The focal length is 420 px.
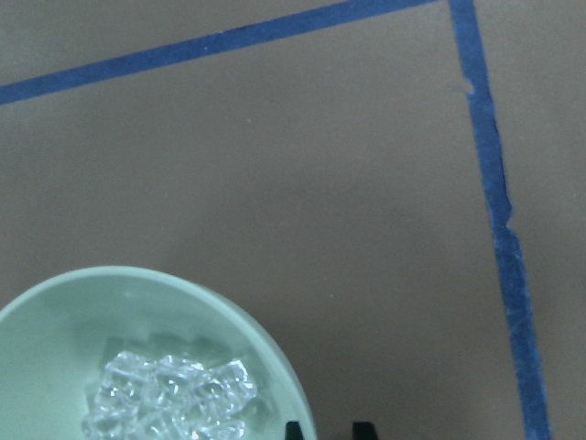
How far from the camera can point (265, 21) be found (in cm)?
19.5

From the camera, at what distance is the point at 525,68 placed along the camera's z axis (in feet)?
0.567

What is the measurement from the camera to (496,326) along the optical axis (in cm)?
16.8

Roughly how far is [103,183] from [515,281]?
0.617 feet

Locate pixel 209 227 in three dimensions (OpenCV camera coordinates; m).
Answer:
(-0.039, 0.004, 0.193)

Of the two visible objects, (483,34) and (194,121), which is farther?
(194,121)

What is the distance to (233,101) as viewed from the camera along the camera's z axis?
195 millimetres

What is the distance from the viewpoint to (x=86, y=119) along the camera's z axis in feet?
0.685

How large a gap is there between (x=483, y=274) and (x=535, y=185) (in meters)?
0.041

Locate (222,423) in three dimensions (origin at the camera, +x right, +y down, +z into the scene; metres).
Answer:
(-0.030, 0.085, 0.176)

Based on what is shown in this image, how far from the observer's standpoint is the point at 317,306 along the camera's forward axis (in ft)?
0.597

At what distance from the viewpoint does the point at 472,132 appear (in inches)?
6.88

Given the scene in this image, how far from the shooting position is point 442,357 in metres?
0.171

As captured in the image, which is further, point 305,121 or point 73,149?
point 73,149

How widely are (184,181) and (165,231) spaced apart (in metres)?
0.025

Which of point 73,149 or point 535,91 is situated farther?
point 73,149

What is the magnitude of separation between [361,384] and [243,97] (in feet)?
0.446

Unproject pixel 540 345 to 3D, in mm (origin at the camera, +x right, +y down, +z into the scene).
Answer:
(96, 49, 165)

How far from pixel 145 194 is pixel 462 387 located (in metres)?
0.162

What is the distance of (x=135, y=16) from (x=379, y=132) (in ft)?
0.436

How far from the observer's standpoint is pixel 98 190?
0.672 feet
